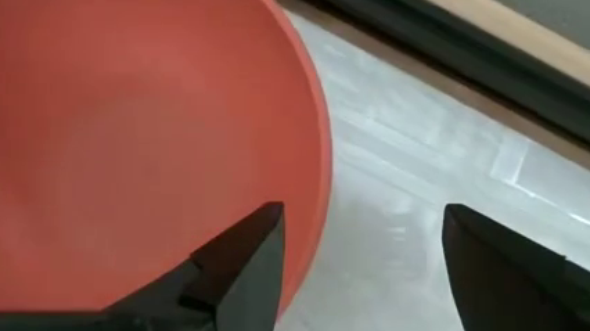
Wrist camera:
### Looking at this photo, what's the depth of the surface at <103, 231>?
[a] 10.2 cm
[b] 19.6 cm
b

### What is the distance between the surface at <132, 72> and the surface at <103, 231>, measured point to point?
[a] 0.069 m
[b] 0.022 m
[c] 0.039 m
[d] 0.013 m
a

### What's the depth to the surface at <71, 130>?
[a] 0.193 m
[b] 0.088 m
a

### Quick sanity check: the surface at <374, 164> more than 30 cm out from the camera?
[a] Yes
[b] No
b

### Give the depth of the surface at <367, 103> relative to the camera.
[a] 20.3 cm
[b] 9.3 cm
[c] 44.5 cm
a

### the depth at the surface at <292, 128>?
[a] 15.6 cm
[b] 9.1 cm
a

